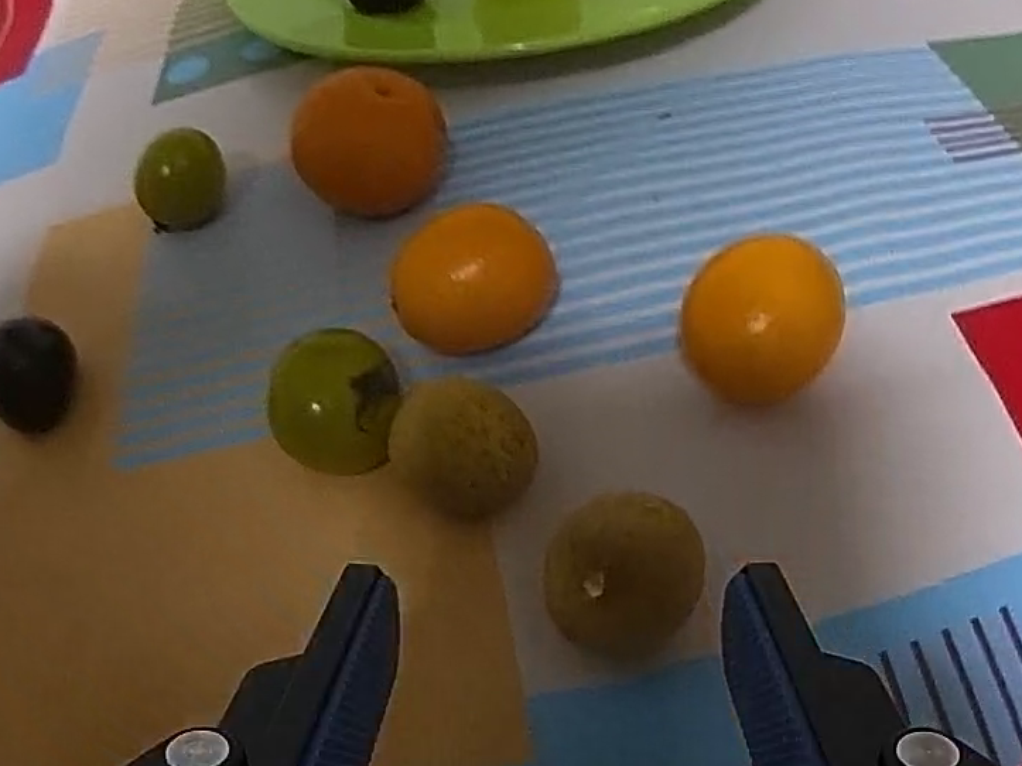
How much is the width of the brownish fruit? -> ~3 centimeters.
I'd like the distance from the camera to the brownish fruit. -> ~13 centimeters.
